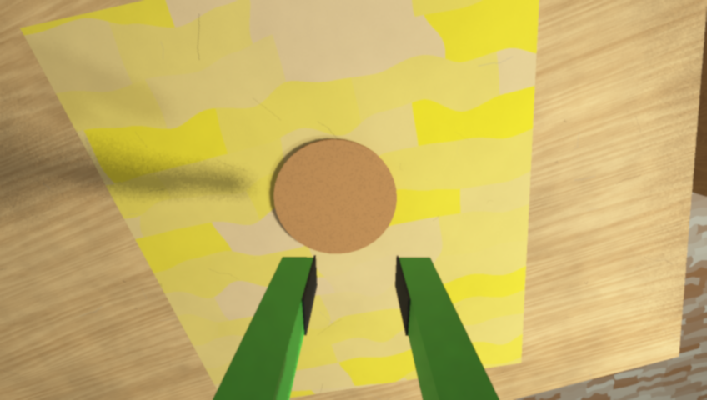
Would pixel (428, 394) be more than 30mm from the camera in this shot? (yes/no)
Yes

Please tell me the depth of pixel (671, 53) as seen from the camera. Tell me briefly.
From the lens, pixel (671, 53) is about 175mm away.

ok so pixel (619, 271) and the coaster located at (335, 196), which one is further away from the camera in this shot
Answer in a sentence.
When pixel (619, 271) and the coaster located at (335, 196) are compared by camera distance, the farther is pixel (619, 271).

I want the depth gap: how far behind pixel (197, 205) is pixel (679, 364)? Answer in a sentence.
From the viewpoint, pixel (679, 364) is farther than pixel (197, 205) by approximately 1067mm.

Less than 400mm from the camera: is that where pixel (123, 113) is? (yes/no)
Yes

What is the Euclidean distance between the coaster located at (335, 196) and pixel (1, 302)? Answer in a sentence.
The coaster located at (335, 196) and pixel (1, 302) sit about 291mm from each other.

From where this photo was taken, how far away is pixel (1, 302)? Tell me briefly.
The scene depth at pixel (1, 302) is 232mm.

